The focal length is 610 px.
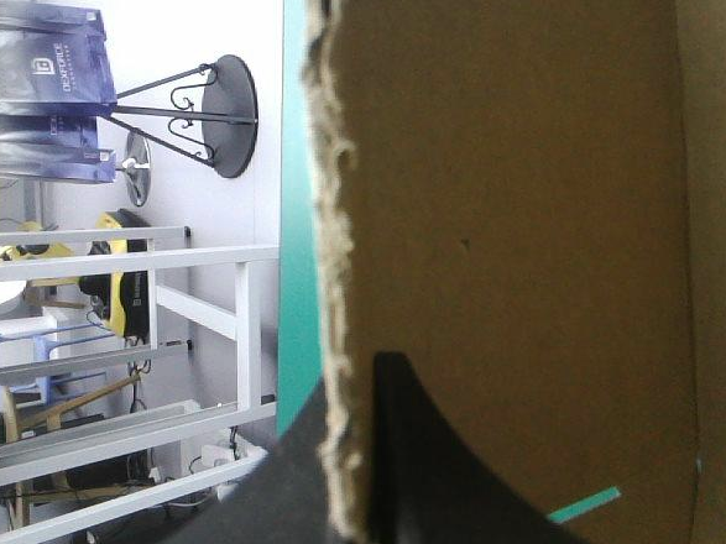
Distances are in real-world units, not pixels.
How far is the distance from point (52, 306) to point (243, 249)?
8.394ft

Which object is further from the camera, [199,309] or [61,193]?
[61,193]

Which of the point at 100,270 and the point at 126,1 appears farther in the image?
the point at 126,1

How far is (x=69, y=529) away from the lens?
180.7 cm

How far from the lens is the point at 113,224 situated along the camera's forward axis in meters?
3.520

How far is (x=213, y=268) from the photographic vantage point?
2.703m

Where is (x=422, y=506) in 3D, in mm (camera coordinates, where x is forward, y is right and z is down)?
(70, 7, 26)

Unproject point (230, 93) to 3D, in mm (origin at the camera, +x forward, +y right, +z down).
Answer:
(2440, -533, -722)

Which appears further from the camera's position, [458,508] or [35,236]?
[35,236]

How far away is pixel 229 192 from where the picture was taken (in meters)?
2.586

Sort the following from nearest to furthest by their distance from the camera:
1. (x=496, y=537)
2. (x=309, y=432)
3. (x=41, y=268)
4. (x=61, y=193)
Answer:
(x=496, y=537), (x=309, y=432), (x=41, y=268), (x=61, y=193)

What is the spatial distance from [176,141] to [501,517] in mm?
2987

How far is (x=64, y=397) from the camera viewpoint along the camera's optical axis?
368.2 centimetres

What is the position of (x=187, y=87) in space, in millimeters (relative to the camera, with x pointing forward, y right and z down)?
(2696, -781, -824)

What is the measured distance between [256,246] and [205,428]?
2.060 feet

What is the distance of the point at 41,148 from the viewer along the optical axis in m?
2.206

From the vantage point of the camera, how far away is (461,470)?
7.9cm

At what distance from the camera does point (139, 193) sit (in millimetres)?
3473

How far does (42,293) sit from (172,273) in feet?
6.153

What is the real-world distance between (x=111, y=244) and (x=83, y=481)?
3.916 feet

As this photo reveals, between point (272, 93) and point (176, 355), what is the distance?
160.0 centimetres

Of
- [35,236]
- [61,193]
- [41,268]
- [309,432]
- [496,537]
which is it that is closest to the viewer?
[496,537]

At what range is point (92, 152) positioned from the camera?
89.07 inches
